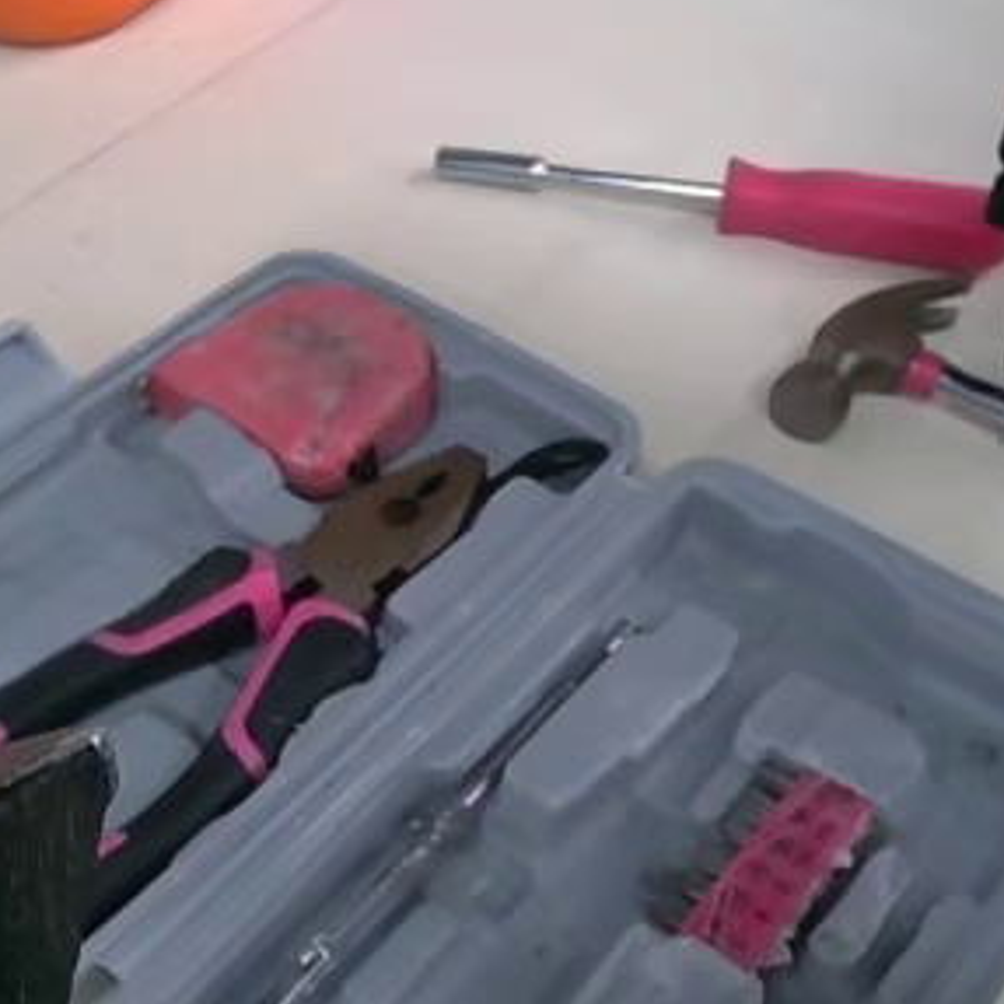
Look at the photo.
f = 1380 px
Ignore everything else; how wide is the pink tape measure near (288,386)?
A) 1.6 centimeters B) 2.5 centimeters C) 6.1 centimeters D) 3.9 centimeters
C
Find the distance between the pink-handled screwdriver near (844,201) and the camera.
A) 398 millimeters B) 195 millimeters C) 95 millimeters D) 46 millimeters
A
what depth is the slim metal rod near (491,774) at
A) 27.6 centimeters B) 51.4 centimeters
A
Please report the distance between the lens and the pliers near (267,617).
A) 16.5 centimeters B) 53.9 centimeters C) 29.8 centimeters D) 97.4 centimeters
C
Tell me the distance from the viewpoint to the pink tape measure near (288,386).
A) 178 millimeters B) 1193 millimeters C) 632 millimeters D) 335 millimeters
D
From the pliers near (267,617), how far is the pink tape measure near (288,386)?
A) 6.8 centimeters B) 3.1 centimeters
A
